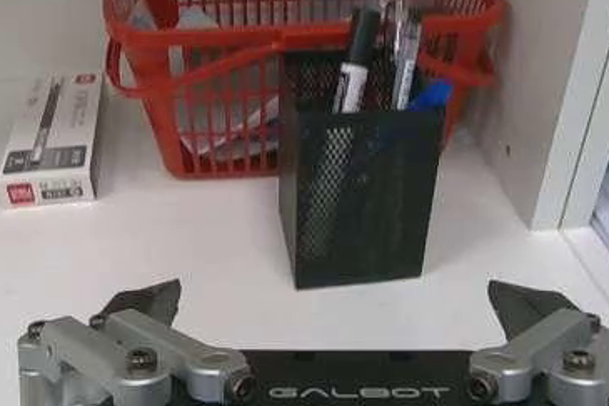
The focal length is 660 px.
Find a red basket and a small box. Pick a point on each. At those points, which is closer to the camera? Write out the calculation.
Red basket: at (297, 30), depth ~ 36.1 cm
Small box: at (49, 141), depth ~ 42.6 cm
Depths: 36.1 < 42.6
Answer: red basket
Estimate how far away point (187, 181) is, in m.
0.421
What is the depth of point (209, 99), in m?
0.396
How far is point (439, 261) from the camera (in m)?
0.365
